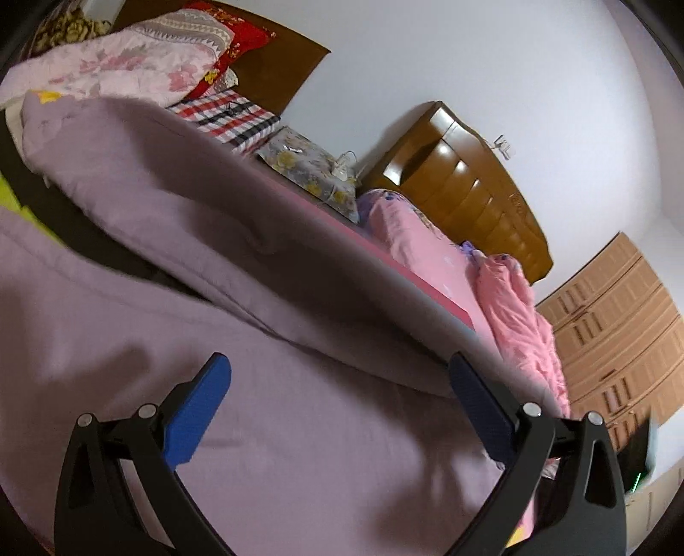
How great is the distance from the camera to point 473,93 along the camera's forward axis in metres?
1.08

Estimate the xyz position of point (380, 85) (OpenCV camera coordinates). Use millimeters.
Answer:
(215, -1032, 1103)

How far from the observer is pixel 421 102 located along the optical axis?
1161mm

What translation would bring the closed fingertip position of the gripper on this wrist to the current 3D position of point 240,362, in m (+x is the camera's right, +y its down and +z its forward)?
(-0.074, 0.025, 0.053)

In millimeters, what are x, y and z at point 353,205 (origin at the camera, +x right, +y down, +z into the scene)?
(63, -346, 1160)

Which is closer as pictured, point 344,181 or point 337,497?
point 337,497

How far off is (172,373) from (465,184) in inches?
62.83

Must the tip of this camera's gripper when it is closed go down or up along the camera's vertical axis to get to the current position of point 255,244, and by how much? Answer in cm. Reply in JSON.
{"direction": "up", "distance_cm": 6.8}

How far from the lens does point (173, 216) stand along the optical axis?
0.666ft

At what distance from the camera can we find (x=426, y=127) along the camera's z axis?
1172mm

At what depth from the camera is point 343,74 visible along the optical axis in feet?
3.48

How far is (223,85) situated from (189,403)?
1.36 meters

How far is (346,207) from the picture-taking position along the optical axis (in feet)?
3.75

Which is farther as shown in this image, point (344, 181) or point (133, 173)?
point (344, 181)

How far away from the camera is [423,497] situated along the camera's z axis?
0.642 feet

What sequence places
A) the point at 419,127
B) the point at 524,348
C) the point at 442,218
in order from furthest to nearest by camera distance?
the point at 442,218 > the point at 419,127 > the point at 524,348

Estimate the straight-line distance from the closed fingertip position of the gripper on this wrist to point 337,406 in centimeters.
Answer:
11.2

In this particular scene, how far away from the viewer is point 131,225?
168 millimetres

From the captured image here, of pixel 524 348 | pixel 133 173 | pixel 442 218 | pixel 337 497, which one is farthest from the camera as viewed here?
pixel 442 218

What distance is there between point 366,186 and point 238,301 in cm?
132.9

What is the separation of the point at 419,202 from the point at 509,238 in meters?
0.81

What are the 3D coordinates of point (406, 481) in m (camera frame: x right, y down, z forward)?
(0.065, 0.194, 0.201)

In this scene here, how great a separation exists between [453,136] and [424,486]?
4.939 feet

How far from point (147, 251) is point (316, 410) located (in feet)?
0.62

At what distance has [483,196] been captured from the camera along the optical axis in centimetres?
140.8

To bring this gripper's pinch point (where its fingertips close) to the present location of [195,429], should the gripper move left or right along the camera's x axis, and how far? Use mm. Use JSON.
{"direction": "left", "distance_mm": 50}

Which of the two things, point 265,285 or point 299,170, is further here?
point 299,170
